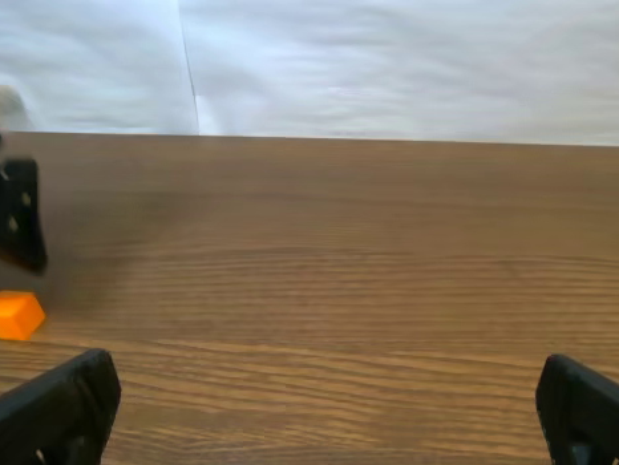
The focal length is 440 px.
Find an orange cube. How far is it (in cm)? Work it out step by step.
Location: (11, 316)
Edges: (11, 291), (11, 339)
Size in pixels = 339 - 291 = 48 px
Physical size ~ 3.6 cm
Distance from the camera = focal length * physical size / size in pixels = 440 * 3.6 / 48 = 33.0 cm
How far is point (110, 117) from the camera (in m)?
0.636
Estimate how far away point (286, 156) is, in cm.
57.9
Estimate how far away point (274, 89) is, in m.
0.592
